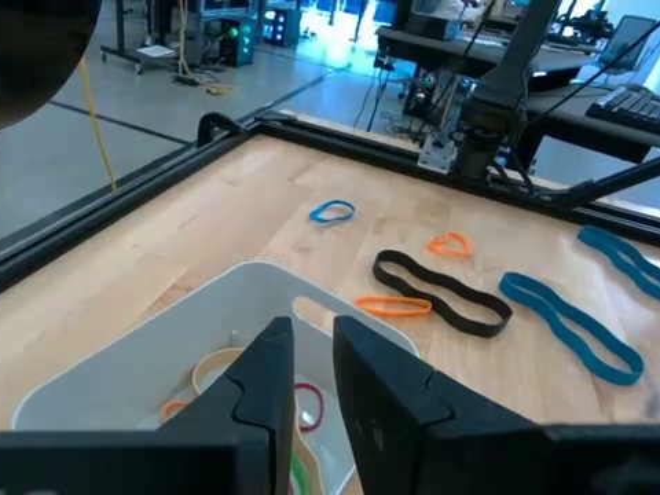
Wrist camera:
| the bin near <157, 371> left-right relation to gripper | left |
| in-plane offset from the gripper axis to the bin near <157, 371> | 8 centimeters to the left; 11 centimeters down |
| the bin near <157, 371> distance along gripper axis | 14 centimeters |
